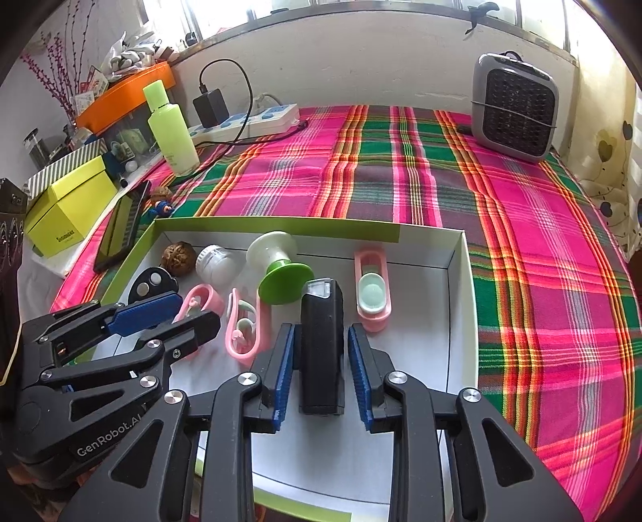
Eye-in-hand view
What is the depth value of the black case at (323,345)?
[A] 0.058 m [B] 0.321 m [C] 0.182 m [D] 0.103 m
[D] 0.103 m
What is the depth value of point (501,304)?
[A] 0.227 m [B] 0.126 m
[B] 0.126 m
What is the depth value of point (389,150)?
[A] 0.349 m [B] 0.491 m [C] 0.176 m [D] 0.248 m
[D] 0.248 m
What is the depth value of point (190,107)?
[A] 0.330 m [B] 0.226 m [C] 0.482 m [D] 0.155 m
[C] 0.482 m
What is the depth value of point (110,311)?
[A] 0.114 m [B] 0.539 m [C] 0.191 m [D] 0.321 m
[A] 0.114 m
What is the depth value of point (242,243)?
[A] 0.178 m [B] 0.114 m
[A] 0.178 m
